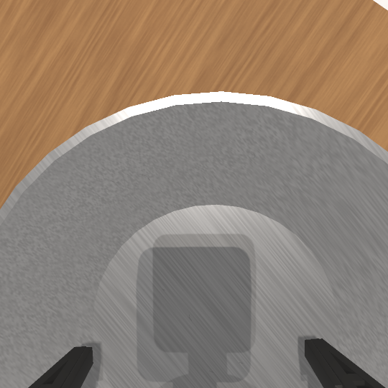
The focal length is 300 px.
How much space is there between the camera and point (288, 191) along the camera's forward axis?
109 millimetres

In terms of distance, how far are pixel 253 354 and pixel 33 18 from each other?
15.7 centimetres

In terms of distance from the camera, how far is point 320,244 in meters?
0.113

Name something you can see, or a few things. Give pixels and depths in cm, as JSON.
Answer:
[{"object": "plate", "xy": [214, 255], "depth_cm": 11.6}]

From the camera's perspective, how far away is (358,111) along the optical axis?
115 mm

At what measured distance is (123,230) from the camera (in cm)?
11.5

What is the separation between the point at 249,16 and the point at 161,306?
0.385ft

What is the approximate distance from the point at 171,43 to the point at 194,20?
1.2 cm

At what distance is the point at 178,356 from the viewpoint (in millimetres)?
119

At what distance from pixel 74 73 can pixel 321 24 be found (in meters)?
0.097

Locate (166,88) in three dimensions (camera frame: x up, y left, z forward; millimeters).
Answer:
(41, 11, 117)

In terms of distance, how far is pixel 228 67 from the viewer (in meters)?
0.116

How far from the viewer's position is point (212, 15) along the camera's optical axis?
0.115 m

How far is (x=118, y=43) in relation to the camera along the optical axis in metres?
0.117

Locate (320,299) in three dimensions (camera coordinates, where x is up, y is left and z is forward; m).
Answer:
(-0.041, -0.049, 0.116)
